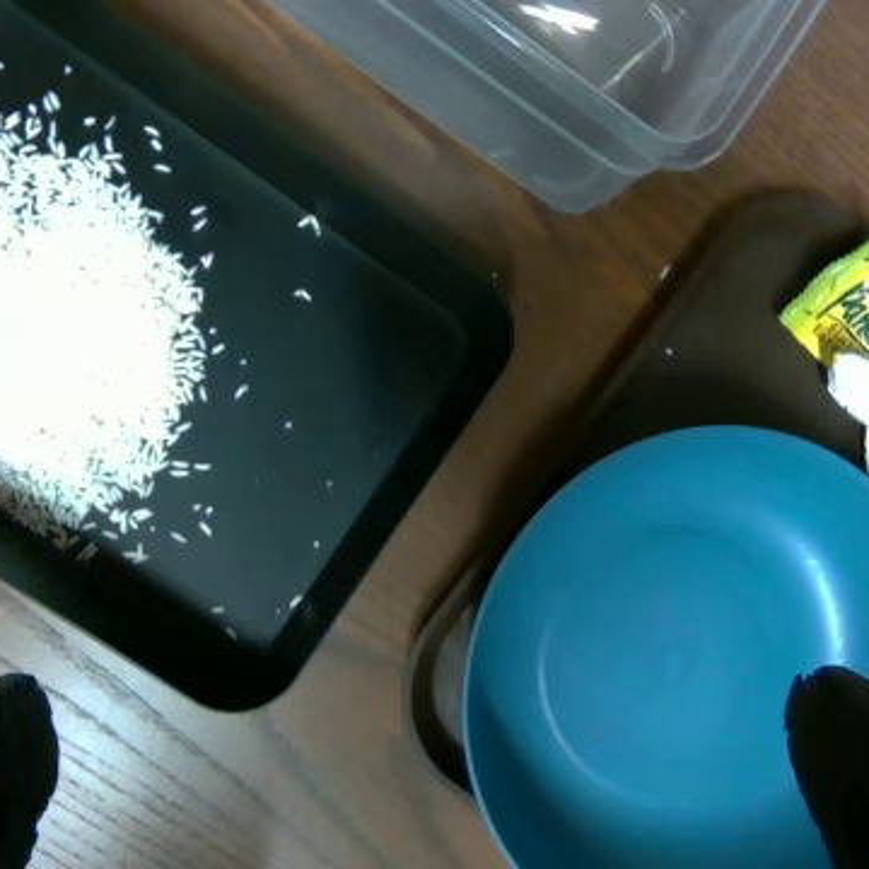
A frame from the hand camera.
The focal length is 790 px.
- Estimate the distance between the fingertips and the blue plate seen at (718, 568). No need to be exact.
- The fingertips are 11 inches from the blue plate seen at (718, 568).
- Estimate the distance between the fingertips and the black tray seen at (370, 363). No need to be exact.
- The fingertips are 9 inches from the black tray seen at (370, 363).
